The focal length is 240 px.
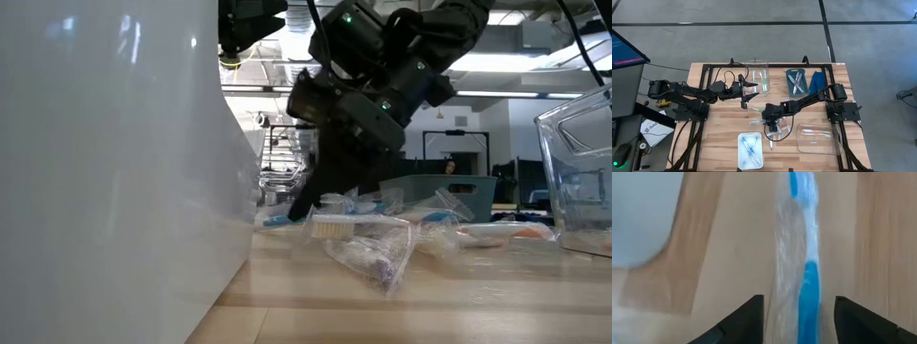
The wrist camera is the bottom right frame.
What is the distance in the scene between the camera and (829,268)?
5.19 inches

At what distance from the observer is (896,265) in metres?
0.13

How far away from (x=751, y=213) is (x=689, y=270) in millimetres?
51

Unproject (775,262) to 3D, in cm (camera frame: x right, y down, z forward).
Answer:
(0.6, 0.2, 13.8)

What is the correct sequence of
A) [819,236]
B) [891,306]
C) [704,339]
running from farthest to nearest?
1. [819,236]
2. [891,306]
3. [704,339]

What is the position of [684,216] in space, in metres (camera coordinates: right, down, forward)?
(-0.051, -0.027, 0.160)

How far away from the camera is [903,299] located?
120 millimetres

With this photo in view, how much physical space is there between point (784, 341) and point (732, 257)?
0.186 ft

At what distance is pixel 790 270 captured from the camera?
5.32 inches

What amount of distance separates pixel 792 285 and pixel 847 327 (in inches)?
1.91

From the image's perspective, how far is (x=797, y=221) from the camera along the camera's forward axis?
0.14m

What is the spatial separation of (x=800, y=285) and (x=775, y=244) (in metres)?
0.03

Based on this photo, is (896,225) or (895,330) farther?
(896,225)

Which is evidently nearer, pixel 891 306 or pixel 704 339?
pixel 704 339

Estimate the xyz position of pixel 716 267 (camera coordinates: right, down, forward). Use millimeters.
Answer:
(-28, 6, 142)

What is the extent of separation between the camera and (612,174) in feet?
0.36

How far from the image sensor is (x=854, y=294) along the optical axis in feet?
0.41

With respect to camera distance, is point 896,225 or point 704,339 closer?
point 704,339

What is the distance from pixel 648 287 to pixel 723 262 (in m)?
0.05

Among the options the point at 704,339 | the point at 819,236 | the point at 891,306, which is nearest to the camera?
the point at 704,339

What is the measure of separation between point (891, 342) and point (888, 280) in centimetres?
7.1

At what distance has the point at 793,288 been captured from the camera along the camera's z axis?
13.1 cm

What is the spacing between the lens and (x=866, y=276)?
127 mm
